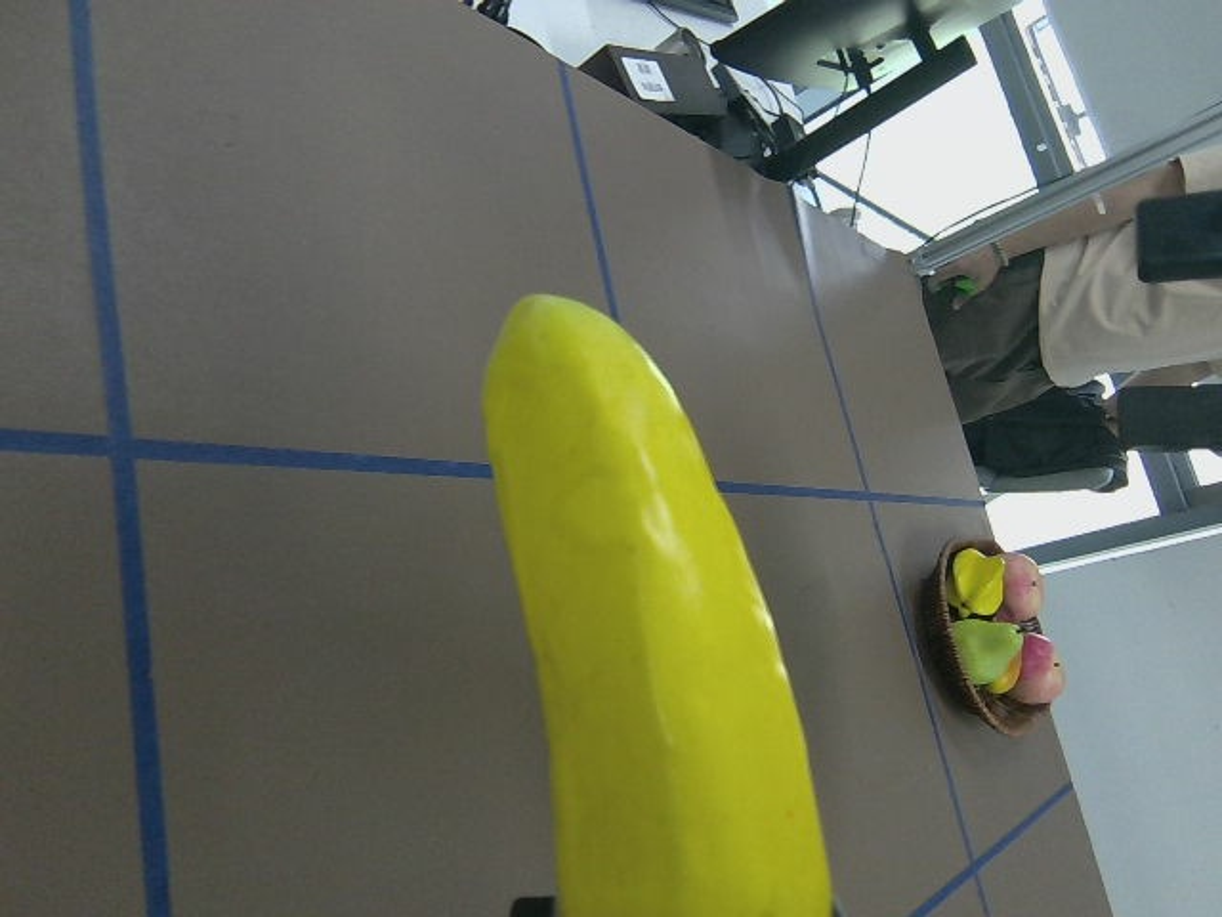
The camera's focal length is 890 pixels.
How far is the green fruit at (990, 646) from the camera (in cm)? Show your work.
Actual span ~ 6.2 cm
Opposite edges: (982, 619), (1000, 675)
Span in pixels = sqrt((1000 - 982)**2 + (675 - 619)**2) = 59 px
Depth = focal length * actual span / span in pixels = 890 * 6.2 / 59 = 93.5 cm
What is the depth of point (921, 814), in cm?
81.8
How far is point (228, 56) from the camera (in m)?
0.499
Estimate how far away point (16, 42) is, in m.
0.411
